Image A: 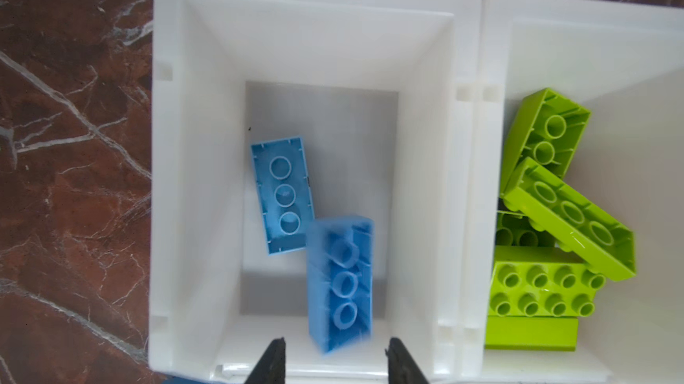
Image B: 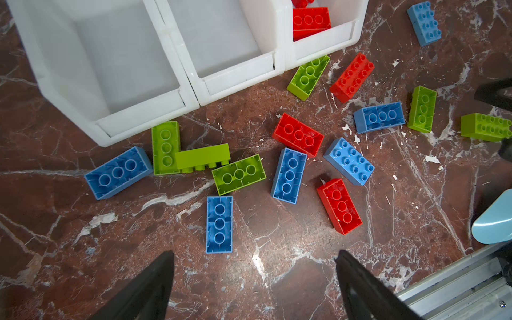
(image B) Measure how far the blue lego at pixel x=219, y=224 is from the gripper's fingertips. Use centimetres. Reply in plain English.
14.3 centimetres away.
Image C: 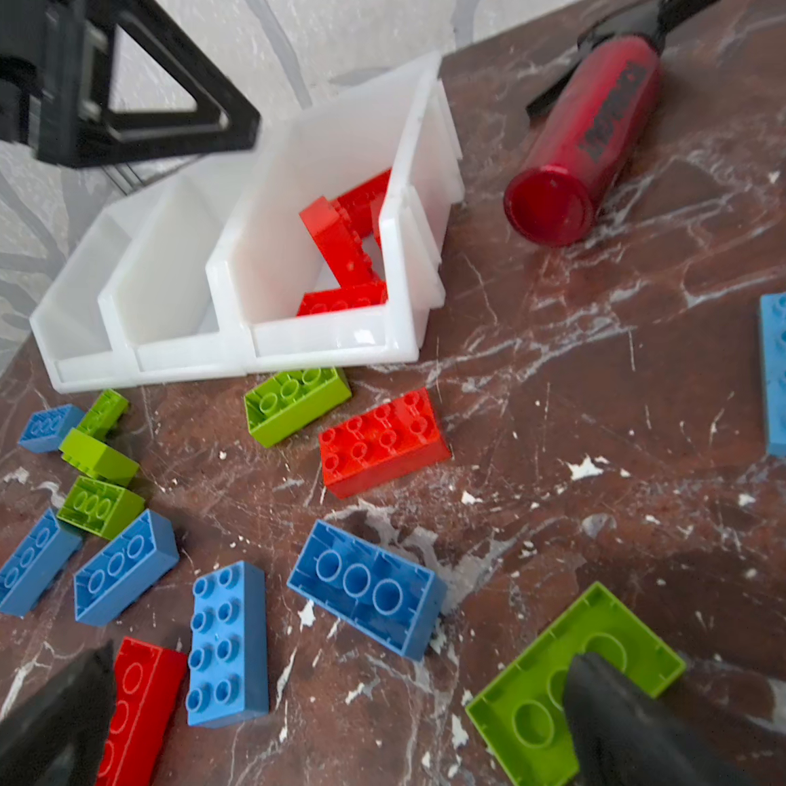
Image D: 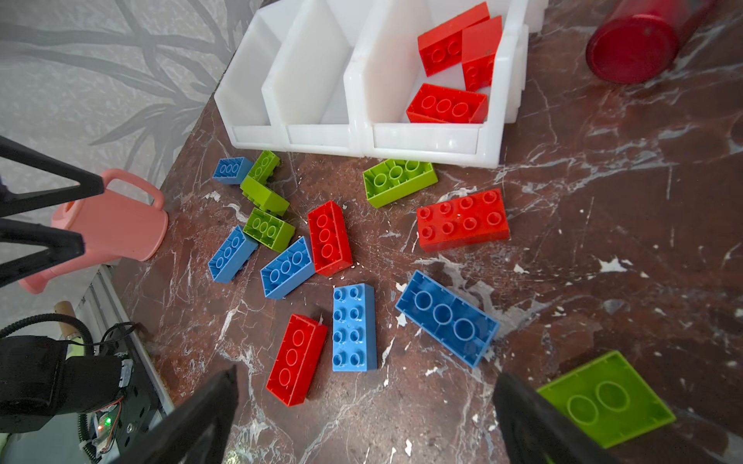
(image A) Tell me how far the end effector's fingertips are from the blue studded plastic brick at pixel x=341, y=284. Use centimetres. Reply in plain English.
The fingertips are 4.2 centimetres from the blue studded plastic brick at pixel x=341, y=284.
